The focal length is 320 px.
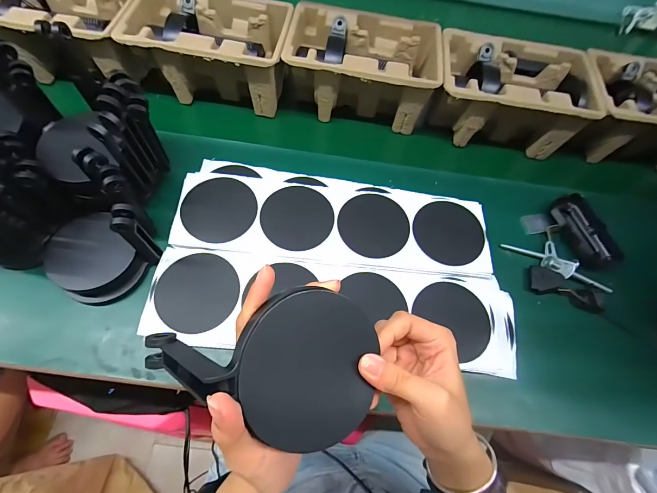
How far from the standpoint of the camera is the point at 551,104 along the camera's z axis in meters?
0.44

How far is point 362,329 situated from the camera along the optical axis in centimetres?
22.8

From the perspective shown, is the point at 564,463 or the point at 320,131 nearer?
the point at 320,131

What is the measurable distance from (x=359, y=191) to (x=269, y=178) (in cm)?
12.9

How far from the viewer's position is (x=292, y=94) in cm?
56.4

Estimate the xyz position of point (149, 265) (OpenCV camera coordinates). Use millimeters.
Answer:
(-221, 23, 400)

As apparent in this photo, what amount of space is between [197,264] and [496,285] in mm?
377

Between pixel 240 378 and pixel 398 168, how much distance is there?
40.5 cm

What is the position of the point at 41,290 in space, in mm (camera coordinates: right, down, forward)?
(-339, 52, 384)

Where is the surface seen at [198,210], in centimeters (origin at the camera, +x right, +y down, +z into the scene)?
(-16.8, -4.7, 41.9)

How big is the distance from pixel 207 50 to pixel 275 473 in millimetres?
486

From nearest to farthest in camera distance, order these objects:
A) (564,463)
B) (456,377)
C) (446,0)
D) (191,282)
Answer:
(456,377) → (191,282) → (564,463) → (446,0)

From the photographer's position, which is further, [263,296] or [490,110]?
[490,110]

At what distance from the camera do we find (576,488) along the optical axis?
0.65 metres

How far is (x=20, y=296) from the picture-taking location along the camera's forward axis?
0.38 m

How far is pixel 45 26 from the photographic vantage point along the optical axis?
1.033 feet

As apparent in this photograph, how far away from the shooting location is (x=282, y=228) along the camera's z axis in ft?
1.37

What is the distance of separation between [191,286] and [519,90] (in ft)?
1.66

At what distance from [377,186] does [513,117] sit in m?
0.24

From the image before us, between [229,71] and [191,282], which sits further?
[229,71]

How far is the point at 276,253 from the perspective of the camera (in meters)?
0.41

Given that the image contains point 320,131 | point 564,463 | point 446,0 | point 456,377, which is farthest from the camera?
point 446,0

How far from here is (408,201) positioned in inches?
17.81
